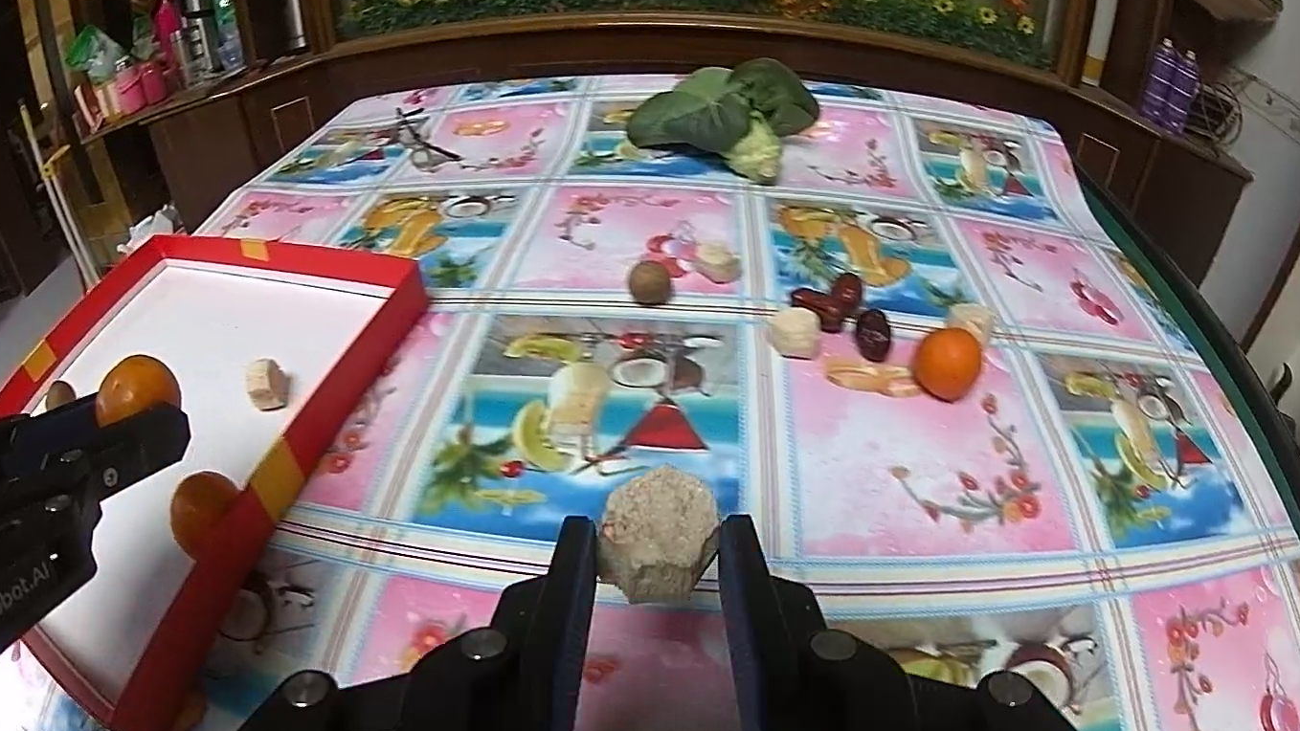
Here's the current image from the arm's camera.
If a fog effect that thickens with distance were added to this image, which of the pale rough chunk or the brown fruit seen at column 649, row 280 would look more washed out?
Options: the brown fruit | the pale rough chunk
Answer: the brown fruit
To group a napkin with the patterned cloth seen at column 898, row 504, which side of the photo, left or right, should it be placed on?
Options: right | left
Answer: right
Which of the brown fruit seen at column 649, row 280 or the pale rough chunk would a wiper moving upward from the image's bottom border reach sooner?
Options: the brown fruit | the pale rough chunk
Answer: the pale rough chunk
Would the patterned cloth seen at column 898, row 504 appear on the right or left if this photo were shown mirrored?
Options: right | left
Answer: left
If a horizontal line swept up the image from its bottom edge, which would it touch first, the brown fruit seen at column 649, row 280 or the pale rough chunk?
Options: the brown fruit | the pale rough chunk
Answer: the pale rough chunk
